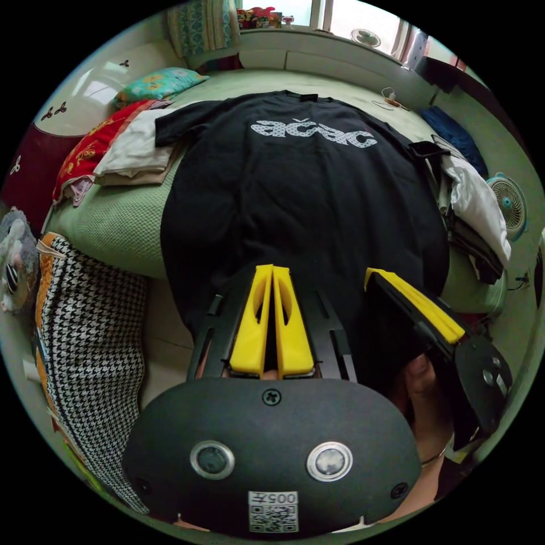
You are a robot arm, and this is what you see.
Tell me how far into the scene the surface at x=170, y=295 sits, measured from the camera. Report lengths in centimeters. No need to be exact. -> About 69 cm from the camera.
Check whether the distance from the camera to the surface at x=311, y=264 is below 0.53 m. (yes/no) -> Yes
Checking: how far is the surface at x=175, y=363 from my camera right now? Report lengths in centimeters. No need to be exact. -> 63 cm.
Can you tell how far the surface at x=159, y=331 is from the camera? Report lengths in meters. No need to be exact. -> About 0.66 m from the camera.
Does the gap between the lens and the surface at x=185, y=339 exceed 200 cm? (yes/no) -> No
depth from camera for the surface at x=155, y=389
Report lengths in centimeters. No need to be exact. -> Looks like 59 cm.
